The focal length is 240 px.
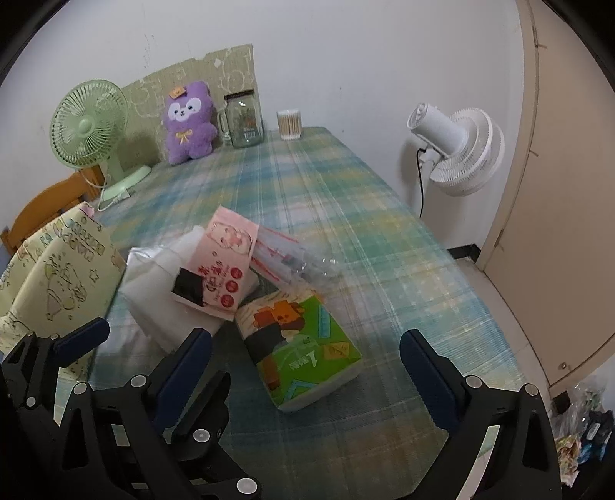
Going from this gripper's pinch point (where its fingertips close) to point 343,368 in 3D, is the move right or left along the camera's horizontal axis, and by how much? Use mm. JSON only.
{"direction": "right", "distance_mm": 18}

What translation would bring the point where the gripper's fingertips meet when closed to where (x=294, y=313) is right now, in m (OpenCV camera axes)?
(-0.008, -0.007, 0.015)

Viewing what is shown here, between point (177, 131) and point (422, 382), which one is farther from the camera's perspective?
point (177, 131)

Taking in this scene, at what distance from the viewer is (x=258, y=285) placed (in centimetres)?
17.7

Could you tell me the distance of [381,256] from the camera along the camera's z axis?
201 millimetres

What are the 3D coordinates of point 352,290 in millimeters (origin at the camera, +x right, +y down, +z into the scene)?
(36, 20, 179)

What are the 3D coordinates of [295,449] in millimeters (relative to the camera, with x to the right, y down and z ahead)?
(-6, 102, 102)

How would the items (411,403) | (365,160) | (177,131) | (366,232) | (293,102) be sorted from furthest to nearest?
(365,160)
(293,102)
(177,131)
(366,232)
(411,403)

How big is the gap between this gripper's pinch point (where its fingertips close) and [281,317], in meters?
0.021

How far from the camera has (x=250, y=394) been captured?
5.05 inches

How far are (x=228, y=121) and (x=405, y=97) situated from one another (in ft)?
1.726

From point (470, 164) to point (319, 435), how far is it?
0.622 metres

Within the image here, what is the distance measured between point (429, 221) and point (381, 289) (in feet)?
3.017

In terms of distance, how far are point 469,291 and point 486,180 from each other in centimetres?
47.7

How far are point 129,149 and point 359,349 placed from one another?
2.587 ft

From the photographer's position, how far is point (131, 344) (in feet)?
0.508

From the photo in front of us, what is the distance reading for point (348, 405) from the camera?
0.119m

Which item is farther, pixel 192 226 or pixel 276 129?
pixel 276 129

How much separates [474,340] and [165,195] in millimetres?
473

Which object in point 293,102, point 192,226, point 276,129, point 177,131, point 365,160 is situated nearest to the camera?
point 192,226

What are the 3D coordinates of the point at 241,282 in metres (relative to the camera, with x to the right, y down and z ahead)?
(-0.043, 0.012, 0.154)

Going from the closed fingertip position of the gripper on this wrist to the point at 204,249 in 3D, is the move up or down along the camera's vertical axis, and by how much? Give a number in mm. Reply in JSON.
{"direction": "up", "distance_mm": 47}

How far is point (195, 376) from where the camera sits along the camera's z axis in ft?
0.289

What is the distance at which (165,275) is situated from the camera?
134 mm

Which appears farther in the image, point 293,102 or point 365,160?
point 365,160

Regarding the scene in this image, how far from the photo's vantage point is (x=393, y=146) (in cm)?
66.4

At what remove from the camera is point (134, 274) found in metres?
0.129
